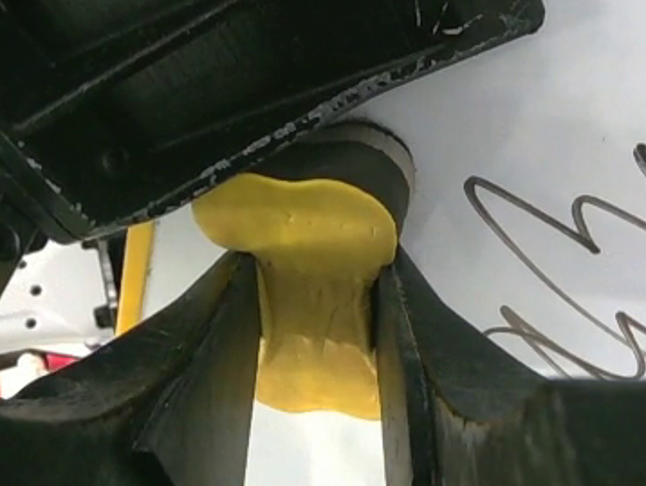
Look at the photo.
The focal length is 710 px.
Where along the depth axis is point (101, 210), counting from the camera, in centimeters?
Estimated at 11.2 cm.

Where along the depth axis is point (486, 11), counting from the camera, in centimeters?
Estimated at 9.7 cm.

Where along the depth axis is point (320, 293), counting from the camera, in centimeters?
Estimated at 13.3 cm.

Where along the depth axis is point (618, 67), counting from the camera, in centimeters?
Estimated at 11.5 cm.

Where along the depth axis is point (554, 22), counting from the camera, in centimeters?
Estimated at 11.0 cm.

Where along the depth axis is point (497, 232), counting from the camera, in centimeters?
Estimated at 14.6 cm.

